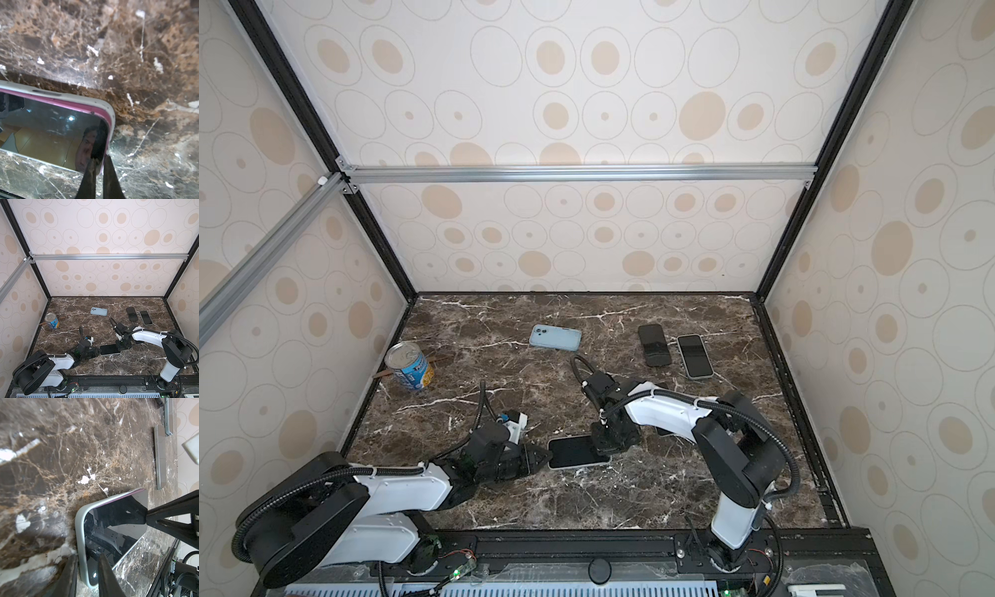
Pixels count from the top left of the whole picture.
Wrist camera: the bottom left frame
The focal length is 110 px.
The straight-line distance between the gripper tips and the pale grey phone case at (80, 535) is 2.2 cm.
